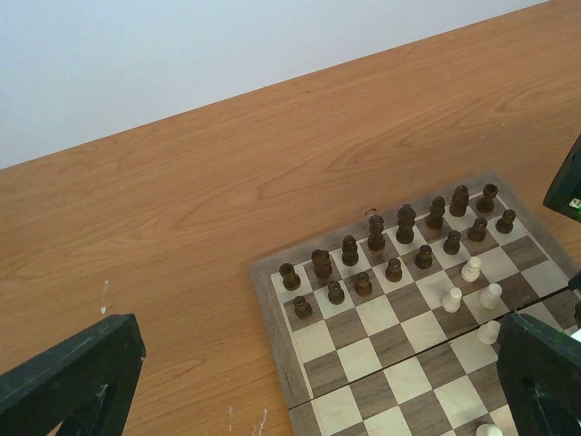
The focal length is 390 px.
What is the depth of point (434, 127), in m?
0.51
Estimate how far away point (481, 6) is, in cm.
61.2
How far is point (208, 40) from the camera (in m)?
0.52
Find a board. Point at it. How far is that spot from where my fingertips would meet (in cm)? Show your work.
Where the fingertips would meet: pixel (319, 338), depth ≈ 9.5 cm
Board: pixel (350, 341), depth ≈ 34.1 cm
Ahead = object depth - fingertip depth = 34.1 - 9.5 = 24.6 cm
Right of the fingertips ≈ 2.9 cm
Down from the fingertips ≈ 9.1 cm
Straight-line distance = √(ahead² + right² + down²) = √(24.6² + 2.9² + 9.1²) = 26.4 cm
